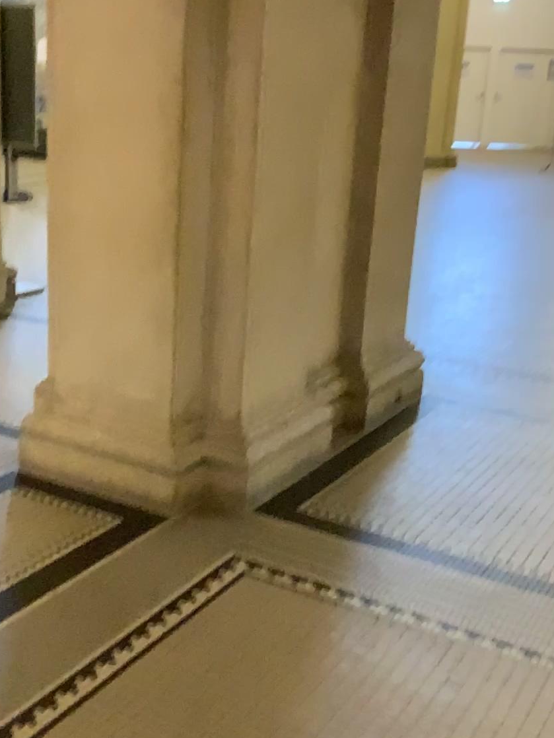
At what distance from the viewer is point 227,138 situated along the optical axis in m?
3.58

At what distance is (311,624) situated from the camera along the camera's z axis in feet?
9.76

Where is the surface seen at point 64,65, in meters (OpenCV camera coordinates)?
(-0.73, -1.05, 3.58)

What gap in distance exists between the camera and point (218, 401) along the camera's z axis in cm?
377

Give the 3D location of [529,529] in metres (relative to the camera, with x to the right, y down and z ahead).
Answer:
(0.87, 0.56, 3.70)

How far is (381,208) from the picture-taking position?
453 cm

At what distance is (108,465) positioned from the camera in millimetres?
3722

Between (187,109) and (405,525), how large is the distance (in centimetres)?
161

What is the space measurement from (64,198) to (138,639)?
5.44 ft

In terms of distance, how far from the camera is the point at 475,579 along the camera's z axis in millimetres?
3317

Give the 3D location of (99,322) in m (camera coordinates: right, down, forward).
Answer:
(-0.65, -0.17, 3.79)

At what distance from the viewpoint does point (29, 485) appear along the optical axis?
3763 millimetres

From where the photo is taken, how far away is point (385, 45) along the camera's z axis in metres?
4.37

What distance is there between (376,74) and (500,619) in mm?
2325

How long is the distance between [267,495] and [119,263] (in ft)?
3.25

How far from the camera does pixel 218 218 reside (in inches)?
144
